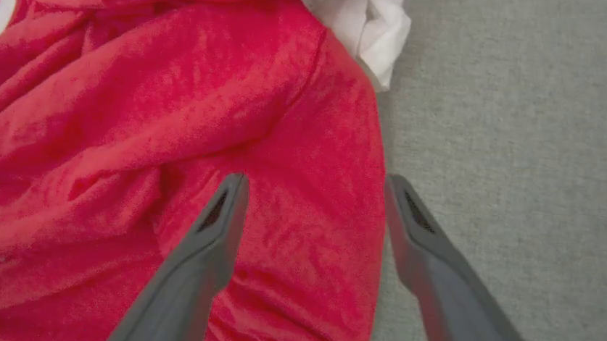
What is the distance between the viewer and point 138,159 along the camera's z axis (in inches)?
5.88

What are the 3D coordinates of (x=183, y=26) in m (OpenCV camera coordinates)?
(-0.055, -0.066, 0.161)

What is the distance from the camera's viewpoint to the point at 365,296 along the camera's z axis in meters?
0.156

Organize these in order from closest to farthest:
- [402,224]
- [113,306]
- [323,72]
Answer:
[402,224] → [323,72] → [113,306]

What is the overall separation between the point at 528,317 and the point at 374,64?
0.129 metres

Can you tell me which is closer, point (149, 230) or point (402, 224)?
point (402, 224)

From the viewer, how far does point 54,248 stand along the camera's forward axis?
0.546 feet

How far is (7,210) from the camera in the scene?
0.554ft

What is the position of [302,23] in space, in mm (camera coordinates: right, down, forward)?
(-1, -63, 150)

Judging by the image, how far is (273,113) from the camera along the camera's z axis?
0.503 feet

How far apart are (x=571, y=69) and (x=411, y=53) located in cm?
8.1

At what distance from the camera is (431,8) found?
7.54 inches

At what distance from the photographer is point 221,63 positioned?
0.519 feet

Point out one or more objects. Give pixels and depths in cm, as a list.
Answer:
- garment (144, 118): 16.6 cm

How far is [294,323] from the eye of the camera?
15.3 centimetres

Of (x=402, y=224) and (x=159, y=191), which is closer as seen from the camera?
(x=402, y=224)

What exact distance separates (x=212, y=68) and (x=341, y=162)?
72mm

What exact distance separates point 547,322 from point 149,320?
15.9 cm
